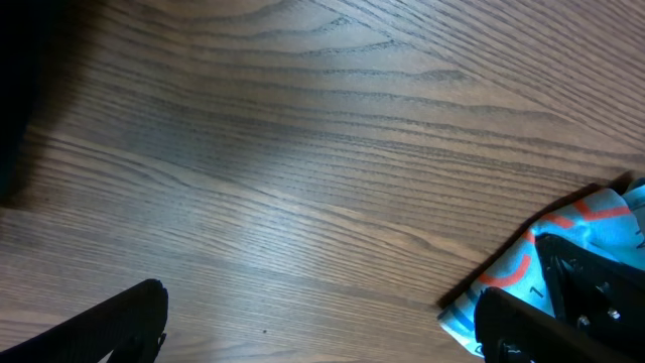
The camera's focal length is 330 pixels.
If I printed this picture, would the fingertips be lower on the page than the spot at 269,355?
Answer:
No.
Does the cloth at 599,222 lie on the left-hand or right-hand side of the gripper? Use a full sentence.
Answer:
Horizontally, the cloth at 599,222 is offset from the gripper to the right.
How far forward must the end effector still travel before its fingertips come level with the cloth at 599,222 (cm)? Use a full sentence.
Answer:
The cloth at 599,222 lies ahead of the gripper tips, along the gripper axis, by 14.8cm.
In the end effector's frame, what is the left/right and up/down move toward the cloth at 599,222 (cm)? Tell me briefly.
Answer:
It's 22.0cm right and 7.0cm down in the gripper's frame.
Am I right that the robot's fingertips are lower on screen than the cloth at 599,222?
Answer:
Yes.
